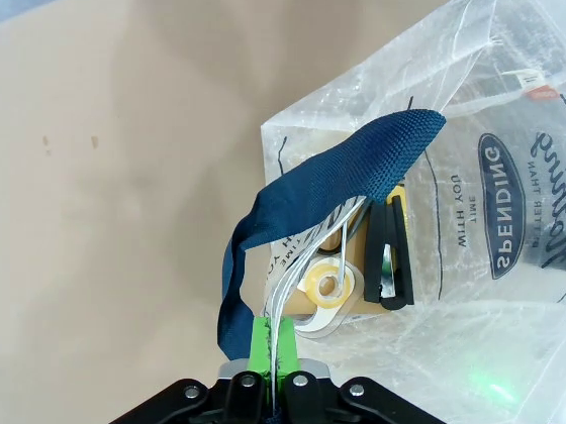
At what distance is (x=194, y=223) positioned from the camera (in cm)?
37.2

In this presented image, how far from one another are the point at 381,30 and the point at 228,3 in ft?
0.66

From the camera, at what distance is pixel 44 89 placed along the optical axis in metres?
0.32

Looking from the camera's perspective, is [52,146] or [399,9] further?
[399,9]

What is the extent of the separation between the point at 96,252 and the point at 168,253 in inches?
3.00

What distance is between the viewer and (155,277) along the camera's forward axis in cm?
36.0

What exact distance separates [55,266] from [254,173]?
0.771 ft

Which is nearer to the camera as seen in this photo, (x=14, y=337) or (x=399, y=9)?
(x=14, y=337)

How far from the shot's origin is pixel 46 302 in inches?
12.72

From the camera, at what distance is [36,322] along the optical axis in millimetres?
318

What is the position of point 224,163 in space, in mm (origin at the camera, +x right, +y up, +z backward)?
(-61, 52, -380)

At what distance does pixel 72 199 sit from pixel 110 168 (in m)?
0.05

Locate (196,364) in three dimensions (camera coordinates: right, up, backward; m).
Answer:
(-0.095, -0.168, -0.373)

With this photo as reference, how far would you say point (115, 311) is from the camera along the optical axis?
34.7cm

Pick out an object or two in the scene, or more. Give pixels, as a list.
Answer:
- yellow tape roll (323, 284)
- navy strap (310, 193)

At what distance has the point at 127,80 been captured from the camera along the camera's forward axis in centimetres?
34.8

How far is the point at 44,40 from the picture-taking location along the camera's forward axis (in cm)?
31.5
